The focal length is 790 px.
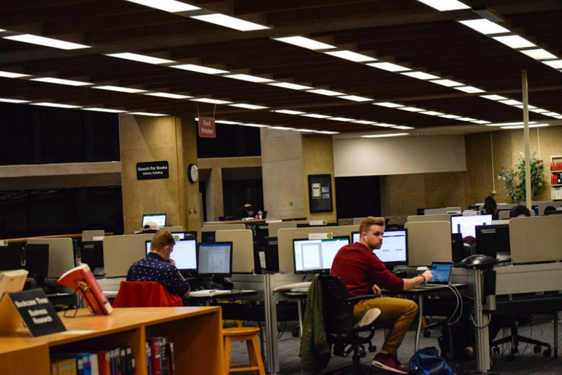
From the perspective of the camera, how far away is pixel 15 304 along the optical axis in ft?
9.55

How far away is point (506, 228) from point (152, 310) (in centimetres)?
508

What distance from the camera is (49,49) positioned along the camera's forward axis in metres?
7.57

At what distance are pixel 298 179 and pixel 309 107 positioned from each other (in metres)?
6.72

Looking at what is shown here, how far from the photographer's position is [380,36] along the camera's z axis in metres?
7.62

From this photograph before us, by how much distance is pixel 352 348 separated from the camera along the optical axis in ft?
19.5

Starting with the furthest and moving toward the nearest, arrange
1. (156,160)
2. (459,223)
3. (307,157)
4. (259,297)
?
(307,157)
(156,160)
(459,223)
(259,297)

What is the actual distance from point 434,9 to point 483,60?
3.22 meters

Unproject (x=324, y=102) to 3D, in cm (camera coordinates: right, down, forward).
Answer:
(71, -140, 1295)

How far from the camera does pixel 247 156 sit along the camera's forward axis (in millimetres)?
26750

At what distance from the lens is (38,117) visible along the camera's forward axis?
27.7m

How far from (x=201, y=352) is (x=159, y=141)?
35.2 ft

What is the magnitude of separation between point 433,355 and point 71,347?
3.52 m

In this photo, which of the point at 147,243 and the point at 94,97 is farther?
the point at 94,97

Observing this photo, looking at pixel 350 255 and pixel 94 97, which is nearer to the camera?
pixel 350 255

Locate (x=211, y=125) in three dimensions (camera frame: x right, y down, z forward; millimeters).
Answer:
(-1125, -1002, 12734)

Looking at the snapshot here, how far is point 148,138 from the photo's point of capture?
1414 centimetres

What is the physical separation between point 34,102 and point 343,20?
6.08m

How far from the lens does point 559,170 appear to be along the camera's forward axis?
21.4 metres

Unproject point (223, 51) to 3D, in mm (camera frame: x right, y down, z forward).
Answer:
(-582, -1383, 8016)

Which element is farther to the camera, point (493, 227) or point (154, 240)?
point (493, 227)

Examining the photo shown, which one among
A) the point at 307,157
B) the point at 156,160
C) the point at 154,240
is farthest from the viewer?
the point at 307,157

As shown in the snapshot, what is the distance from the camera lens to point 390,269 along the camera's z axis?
7.42 metres
